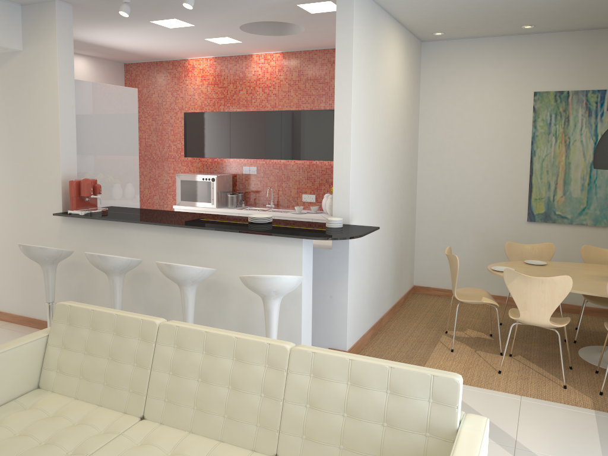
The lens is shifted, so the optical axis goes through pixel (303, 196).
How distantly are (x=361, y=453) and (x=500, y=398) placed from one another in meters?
2.15

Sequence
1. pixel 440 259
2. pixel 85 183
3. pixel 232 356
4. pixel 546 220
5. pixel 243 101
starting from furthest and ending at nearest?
pixel 243 101
pixel 440 259
pixel 546 220
pixel 85 183
pixel 232 356

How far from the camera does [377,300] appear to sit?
5.37 m

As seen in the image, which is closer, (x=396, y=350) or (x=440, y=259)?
(x=396, y=350)

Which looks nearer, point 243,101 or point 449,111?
point 449,111

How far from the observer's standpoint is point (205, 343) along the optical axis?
267 centimetres

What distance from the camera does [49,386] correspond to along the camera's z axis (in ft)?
9.92

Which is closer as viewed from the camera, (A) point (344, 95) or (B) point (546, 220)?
(A) point (344, 95)

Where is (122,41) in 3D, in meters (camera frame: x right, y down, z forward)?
(-2.36, -2.01, 6.82)

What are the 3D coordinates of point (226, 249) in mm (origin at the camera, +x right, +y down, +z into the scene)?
(-631, 424, 4281)

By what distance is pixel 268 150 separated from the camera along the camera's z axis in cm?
717

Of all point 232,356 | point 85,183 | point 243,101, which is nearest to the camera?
point 232,356

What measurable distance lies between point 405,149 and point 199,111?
347 cm

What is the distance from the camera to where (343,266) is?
4.54 metres

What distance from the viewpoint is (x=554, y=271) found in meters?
4.99

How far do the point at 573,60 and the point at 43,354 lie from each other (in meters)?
5.84

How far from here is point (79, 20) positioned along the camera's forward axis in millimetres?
5676

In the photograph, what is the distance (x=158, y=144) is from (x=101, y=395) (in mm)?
5993

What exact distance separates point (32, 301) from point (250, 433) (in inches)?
150

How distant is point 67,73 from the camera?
5.02 m

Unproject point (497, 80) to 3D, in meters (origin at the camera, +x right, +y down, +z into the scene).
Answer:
(2.28, -1.37, 6.20)

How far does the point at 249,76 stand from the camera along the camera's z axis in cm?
761

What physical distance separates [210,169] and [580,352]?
213 inches
